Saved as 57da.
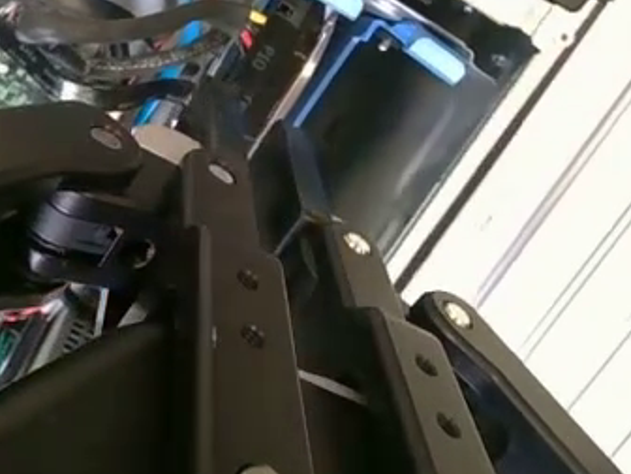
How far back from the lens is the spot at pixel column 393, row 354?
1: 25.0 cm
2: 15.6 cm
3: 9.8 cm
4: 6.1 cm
3

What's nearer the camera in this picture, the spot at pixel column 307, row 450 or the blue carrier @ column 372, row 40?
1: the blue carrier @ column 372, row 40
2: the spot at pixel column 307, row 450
2

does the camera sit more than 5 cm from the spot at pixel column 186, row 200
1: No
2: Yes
2

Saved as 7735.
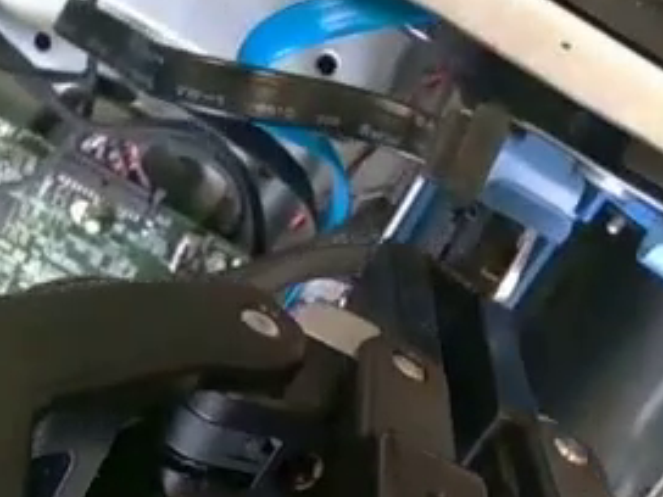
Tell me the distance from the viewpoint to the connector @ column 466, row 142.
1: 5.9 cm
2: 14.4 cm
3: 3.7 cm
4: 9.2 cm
2

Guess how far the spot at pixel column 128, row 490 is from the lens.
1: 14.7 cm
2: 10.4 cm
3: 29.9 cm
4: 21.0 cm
2

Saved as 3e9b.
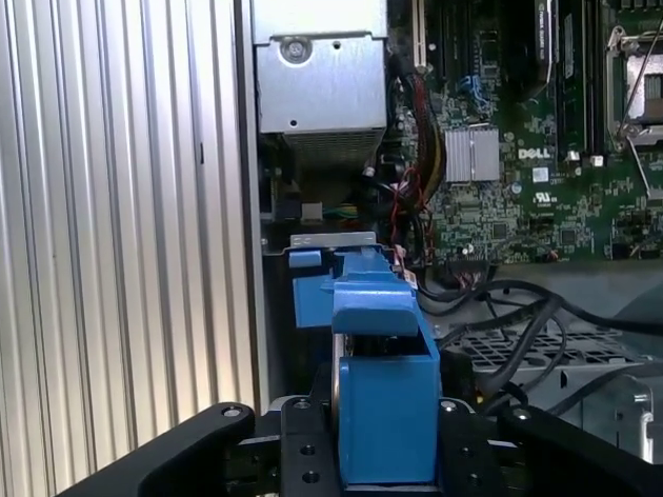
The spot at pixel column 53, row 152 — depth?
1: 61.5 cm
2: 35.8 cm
2

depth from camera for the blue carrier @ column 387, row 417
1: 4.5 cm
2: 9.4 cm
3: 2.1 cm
2

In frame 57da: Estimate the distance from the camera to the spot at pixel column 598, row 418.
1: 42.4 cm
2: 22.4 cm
1

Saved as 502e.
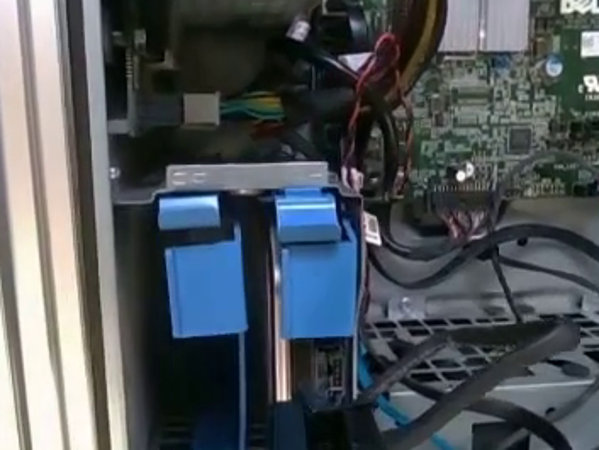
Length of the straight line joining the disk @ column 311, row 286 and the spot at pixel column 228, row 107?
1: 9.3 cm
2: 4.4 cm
1

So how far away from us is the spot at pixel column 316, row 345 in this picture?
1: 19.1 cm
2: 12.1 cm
1

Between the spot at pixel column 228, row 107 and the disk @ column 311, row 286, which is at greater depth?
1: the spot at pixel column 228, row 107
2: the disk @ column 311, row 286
1

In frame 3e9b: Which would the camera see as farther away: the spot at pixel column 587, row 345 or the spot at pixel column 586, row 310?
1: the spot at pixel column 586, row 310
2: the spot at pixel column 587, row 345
1

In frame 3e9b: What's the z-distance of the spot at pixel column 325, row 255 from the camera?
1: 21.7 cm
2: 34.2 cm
1

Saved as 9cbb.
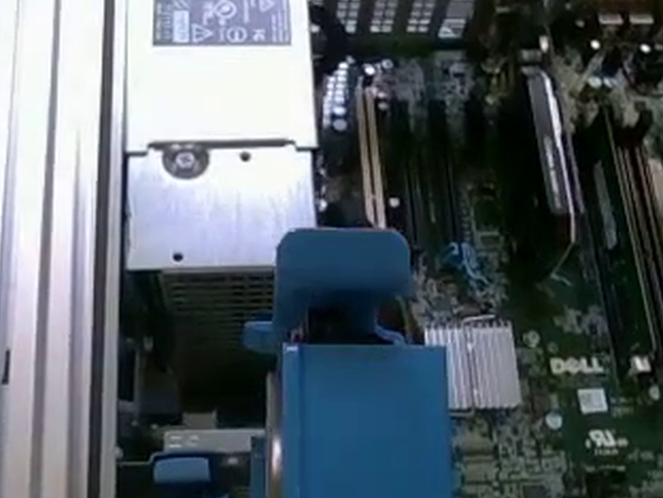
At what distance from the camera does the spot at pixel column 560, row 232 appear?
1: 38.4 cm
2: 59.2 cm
1

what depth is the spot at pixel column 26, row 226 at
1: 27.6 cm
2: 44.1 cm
2

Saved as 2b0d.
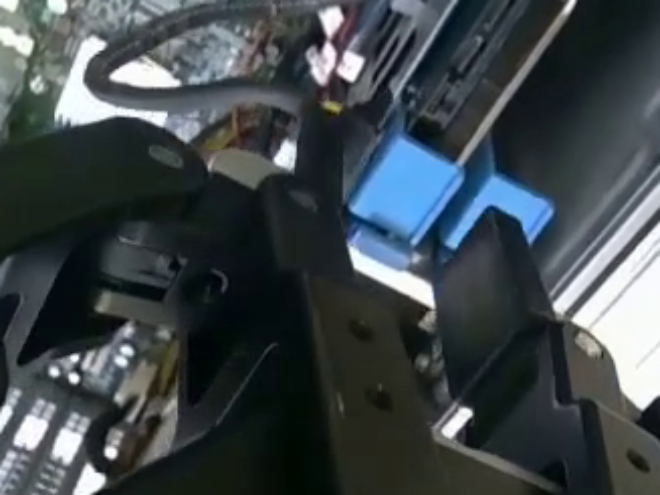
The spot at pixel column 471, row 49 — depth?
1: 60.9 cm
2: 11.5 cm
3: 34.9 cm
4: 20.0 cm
4

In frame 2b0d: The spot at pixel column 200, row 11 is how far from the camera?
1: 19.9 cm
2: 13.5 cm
1

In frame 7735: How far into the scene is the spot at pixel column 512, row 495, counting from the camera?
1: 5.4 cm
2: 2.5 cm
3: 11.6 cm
3

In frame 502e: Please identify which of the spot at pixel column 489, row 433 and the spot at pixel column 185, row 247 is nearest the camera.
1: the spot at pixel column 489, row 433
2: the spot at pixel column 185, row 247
2

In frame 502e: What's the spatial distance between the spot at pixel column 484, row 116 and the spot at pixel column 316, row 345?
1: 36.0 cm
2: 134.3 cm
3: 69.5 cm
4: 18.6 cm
4

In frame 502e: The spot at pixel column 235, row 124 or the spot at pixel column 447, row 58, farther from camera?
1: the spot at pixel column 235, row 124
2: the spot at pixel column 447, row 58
2

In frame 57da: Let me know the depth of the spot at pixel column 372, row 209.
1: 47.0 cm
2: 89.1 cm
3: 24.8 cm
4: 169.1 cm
3

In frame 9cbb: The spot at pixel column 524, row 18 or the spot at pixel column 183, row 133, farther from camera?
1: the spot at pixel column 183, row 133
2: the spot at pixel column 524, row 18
2

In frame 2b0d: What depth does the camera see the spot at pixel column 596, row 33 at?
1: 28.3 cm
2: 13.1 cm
1

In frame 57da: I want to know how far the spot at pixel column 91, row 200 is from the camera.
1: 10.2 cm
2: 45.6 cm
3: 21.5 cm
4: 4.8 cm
1

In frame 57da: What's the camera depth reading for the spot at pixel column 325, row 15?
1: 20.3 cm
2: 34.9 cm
1

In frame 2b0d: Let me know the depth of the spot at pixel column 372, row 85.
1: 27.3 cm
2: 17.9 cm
1

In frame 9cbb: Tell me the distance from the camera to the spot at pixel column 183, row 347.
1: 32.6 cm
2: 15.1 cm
1

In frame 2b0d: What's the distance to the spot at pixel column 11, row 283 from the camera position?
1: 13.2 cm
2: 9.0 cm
2

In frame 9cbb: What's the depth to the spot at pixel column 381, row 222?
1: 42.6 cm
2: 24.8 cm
1

